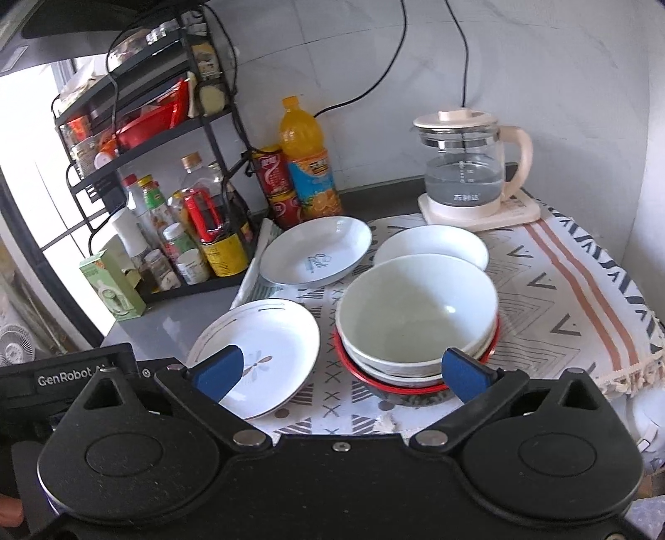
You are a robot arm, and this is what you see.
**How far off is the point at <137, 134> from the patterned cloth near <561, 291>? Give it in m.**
0.736 metres.

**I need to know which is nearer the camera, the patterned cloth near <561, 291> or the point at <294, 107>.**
The patterned cloth near <561, 291>.

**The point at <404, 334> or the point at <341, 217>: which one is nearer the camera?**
The point at <404, 334>.

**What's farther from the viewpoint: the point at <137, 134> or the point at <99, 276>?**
The point at <99, 276>.

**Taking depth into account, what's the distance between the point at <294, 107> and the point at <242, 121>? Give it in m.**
0.136 metres.

